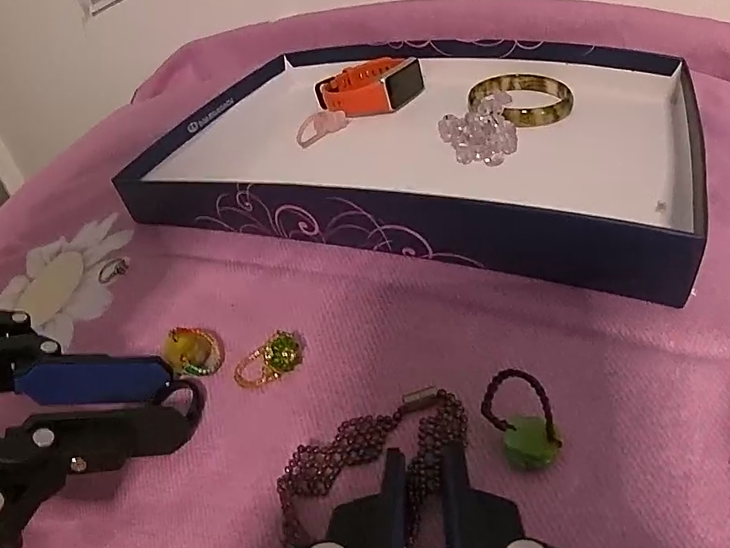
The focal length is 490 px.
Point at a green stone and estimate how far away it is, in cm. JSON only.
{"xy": [528, 450], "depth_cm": 12.2}
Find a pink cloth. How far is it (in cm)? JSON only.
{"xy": [687, 468], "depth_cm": 11.5}
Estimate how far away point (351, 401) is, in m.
0.149
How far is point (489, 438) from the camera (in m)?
0.133
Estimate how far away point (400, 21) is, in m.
0.350
